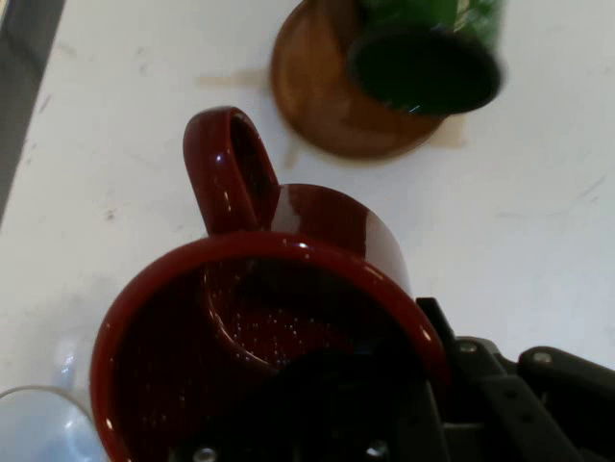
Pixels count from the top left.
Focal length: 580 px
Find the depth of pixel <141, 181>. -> ~485 millimetres
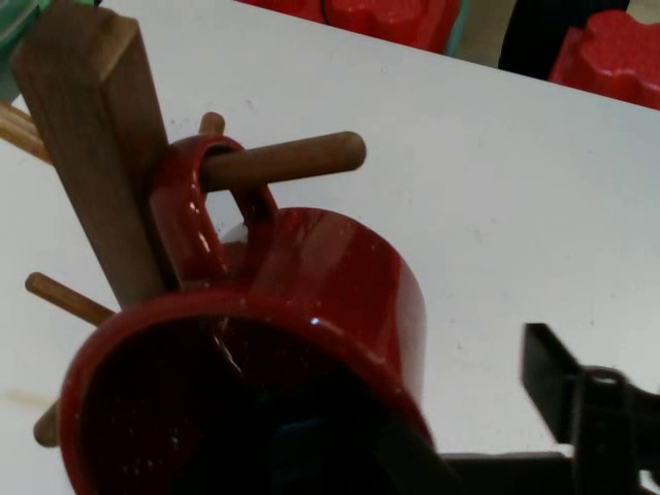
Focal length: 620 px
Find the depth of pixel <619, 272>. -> ~495 millimetres
